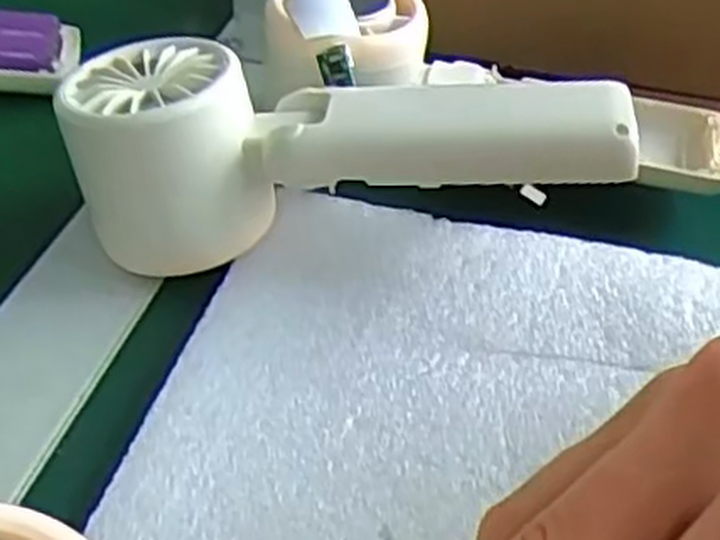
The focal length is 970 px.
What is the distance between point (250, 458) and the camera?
9.56 inches

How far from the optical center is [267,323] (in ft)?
0.92

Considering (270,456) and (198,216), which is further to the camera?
(198,216)

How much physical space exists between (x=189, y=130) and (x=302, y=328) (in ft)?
0.21

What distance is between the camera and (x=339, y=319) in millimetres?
279

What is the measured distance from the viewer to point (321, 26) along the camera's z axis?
313 mm

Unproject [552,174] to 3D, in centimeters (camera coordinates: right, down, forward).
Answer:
(5.3, -2.6, 26.5)

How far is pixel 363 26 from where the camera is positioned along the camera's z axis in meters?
0.32

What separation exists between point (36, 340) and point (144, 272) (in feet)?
0.12

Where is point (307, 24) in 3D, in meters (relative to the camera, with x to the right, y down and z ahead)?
(-0.017, -0.079, 0.315)

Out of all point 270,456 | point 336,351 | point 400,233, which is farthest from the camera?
point 400,233

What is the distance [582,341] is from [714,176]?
0.09 m

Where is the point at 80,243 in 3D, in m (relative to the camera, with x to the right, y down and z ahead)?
(-0.089, -0.008, 0.313)

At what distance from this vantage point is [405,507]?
9.24 inches

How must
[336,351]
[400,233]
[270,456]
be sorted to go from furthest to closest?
1. [400,233]
2. [336,351]
3. [270,456]

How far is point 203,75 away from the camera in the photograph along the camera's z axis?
281 mm

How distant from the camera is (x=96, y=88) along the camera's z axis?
28.8 cm

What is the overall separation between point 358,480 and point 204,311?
0.07 metres

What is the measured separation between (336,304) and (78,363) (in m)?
0.07

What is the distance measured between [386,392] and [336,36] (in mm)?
119

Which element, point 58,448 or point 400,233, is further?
point 400,233

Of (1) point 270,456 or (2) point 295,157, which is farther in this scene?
(2) point 295,157

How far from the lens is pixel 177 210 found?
0.29m
